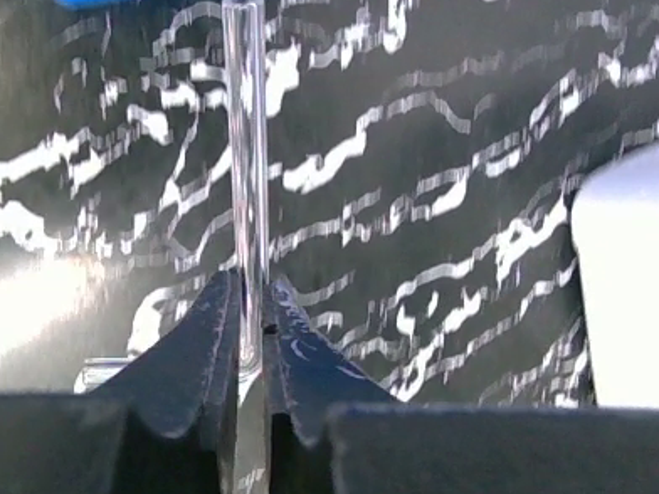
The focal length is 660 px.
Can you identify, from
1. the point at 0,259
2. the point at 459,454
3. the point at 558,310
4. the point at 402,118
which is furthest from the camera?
the point at 558,310

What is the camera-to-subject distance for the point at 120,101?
298 mm

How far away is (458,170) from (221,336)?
303 mm

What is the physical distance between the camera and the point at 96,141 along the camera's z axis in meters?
0.297

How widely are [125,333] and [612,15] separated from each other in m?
0.347

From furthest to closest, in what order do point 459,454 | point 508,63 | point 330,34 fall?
point 508,63 → point 330,34 → point 459,454

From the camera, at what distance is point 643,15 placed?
1.402 feet

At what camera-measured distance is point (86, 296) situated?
0.309 m

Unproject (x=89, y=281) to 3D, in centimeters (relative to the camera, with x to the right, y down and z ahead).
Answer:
(-11.6, 1.7, 30.8)

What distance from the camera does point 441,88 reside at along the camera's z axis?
1.225 feet

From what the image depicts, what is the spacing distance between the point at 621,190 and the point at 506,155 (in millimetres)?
68

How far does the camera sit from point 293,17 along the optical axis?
12.89 inches

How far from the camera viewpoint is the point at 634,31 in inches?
16.79

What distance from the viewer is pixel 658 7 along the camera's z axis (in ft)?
1.416

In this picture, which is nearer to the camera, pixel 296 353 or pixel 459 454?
pixel 459 454

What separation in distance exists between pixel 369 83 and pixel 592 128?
16.2 centimetres

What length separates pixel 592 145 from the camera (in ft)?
1.408

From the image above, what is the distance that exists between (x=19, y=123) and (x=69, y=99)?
2.5 centimetres

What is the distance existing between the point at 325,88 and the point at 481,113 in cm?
10.1

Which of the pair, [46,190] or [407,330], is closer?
[46,190]

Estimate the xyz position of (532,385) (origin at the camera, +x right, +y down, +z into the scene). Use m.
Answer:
(0.130, 0.089, 0.446)

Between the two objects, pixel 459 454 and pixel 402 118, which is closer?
pixel 459 454

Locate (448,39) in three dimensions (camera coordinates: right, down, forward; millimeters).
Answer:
(66, -116, 369)
